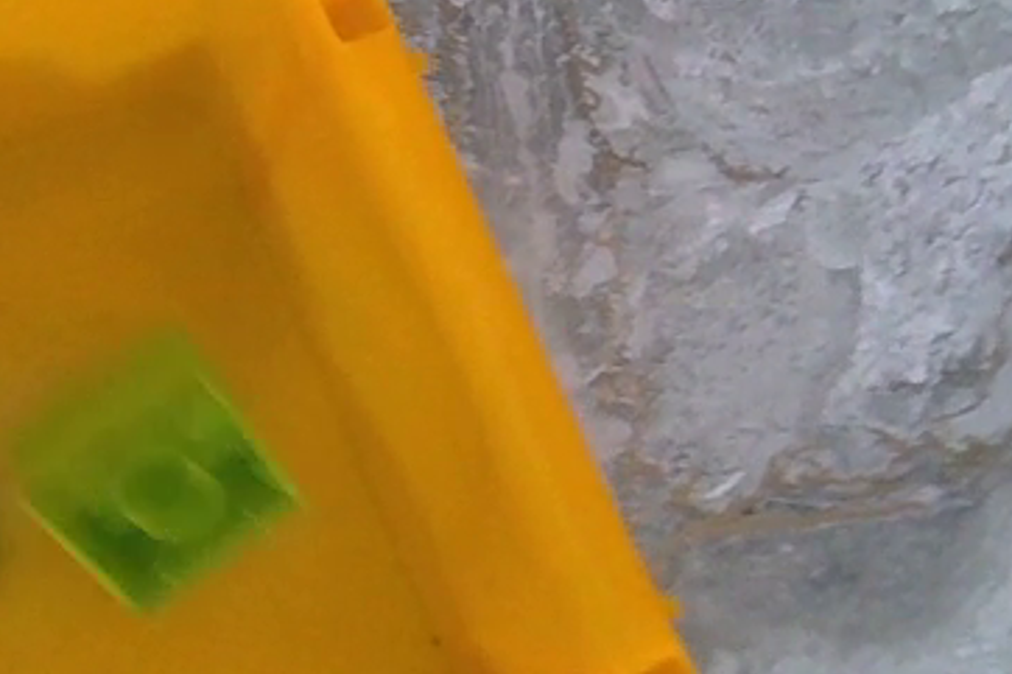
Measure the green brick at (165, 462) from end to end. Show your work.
Actual size: about 3.2 cm
Edges: (63, 538), (234, 412)
Size in pixels = sqrt((234 - 63)^2 + (538 - 412)^2) = 212 px
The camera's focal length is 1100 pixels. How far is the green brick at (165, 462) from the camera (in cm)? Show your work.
Distance from the camera = focal length * actual size / size in pixels = 1100 * 3.2 / 212 = 16.6 cm
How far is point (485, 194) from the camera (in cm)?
21.5
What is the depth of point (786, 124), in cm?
23.3
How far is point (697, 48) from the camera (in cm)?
23.1
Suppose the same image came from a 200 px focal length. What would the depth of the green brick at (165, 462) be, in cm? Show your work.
Distance from the camera = focal length * actual size / size in pixels = 200 * 3.2 / 212 = 3.0 cm
